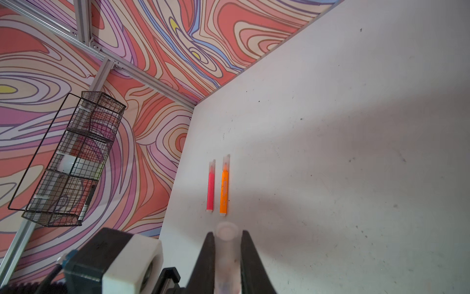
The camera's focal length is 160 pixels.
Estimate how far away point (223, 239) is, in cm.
8.1
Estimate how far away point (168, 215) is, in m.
0.635
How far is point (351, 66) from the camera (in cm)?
26.1
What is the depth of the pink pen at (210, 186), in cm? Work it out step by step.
Actual span ≈ 13.3 cm
Edge pixels: (209, 211), (212, 160)
Apparent span = sqrt((212 - 209)^2 + (211 - 160)^2) = 51 px
Distance from the camera = focal length * actual span / apparent span = 160 * 13.3 / 51 = 41.7 cm
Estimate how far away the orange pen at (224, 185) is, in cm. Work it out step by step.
Actual span ≈ 14.3 cm
Edge pixels: (223, 215), (227, 155)
Apparent span = sqrt((227 - 223)^2 + (215 - 155)^2) = 60 px
Distance from the camera = focal length * actual span / apparent span = 160 * 14.3 / 60 = 38.1 cm
